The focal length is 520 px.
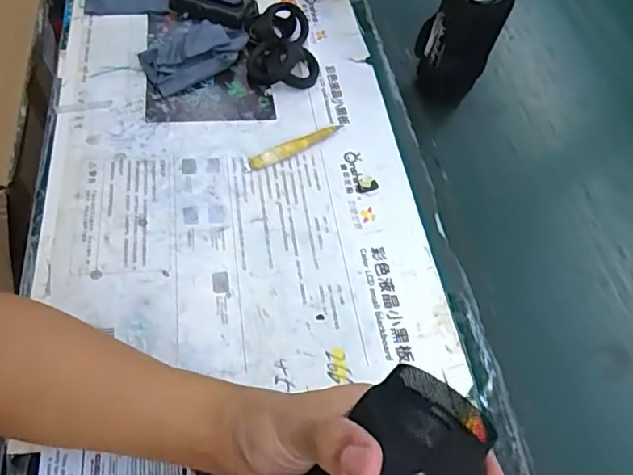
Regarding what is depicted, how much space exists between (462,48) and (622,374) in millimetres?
344

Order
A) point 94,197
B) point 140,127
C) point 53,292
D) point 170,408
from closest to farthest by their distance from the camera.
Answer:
point 170,408, point 53,292, point 94,197, point 140,127

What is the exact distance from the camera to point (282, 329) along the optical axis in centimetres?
46.0

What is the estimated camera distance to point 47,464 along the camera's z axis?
0.376 m

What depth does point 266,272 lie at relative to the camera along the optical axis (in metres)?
0.483

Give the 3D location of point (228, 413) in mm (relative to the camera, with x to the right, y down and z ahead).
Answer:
(-57, 110, 336)

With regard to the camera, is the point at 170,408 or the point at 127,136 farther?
the point at 127,136

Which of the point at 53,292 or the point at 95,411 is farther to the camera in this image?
the point at 53,292

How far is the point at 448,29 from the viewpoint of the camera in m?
0.566

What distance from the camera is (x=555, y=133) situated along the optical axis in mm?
700

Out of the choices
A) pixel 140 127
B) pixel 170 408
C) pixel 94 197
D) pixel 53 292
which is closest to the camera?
pixel 170 408

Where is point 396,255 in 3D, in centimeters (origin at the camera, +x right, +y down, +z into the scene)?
(7.3, 1.6, 51.8)

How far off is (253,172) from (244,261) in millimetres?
103

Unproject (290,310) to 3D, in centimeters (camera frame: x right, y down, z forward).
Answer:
(-2.5, 6.3, 46.8)

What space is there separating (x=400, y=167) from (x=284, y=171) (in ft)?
0.404

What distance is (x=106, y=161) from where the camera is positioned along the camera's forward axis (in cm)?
51.0

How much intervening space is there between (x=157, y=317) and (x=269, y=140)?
0.228 meters

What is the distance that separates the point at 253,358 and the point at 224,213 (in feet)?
0.471

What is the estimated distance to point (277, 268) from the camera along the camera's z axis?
1.602 ft

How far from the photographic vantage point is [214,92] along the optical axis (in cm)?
58.1

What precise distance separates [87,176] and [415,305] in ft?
1.114

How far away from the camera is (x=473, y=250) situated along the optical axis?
0.531m

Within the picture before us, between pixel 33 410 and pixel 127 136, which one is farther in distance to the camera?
pixel 127 136
